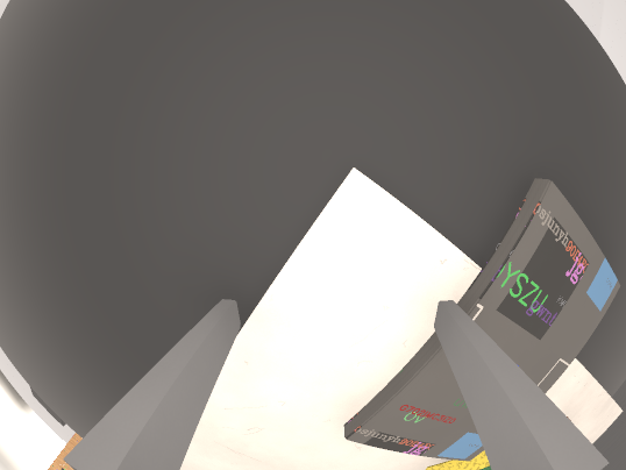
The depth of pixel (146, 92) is 10.8 cm.
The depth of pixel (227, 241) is 12.3 cm.
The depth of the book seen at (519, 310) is 10.8 cm.
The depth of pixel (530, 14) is 8.1 cm.
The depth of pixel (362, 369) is 13.3 cm.
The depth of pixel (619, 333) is 12.4 cm.
